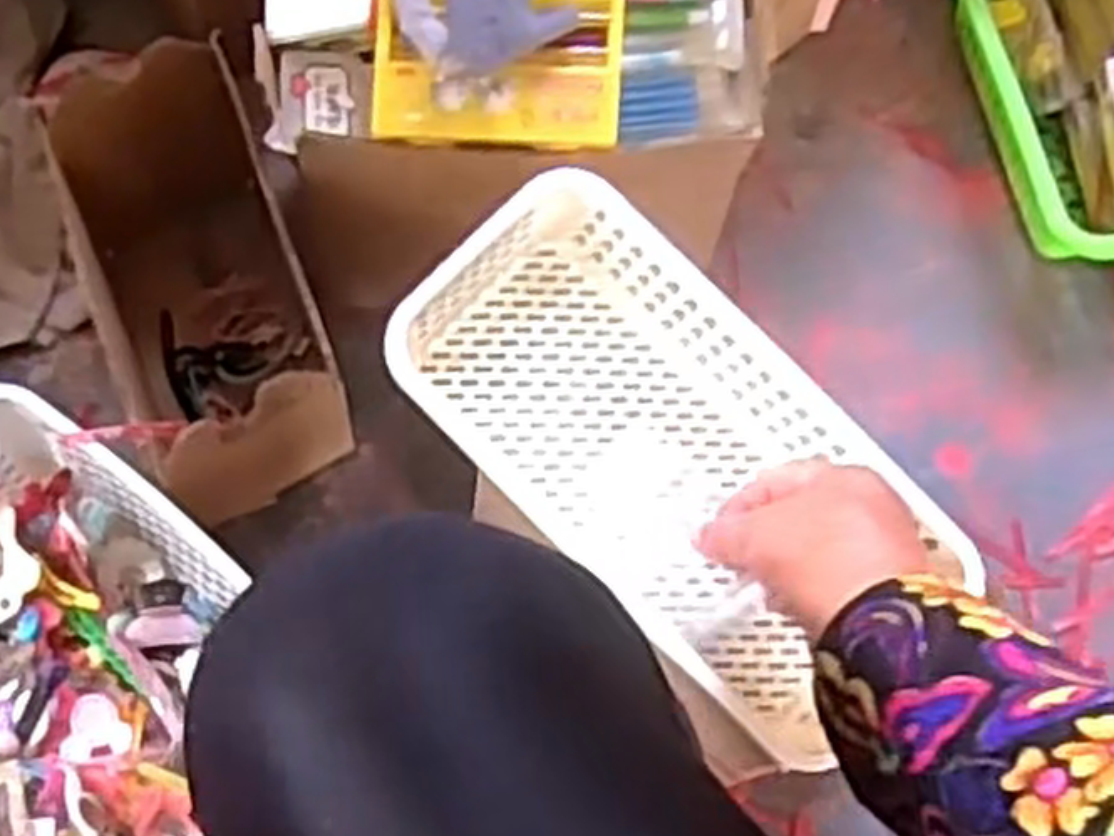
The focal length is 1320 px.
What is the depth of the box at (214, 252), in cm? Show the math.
Edges: (90, 50), (259, 511)
True span: about 27.2 cm
Span in the image = sqrt((259 - 90)^2 + (511 - 50)^2) = 491 px
Distance = focal length * true span / span in the image = 1320 * 27.2 / 491 = 73.1 cm
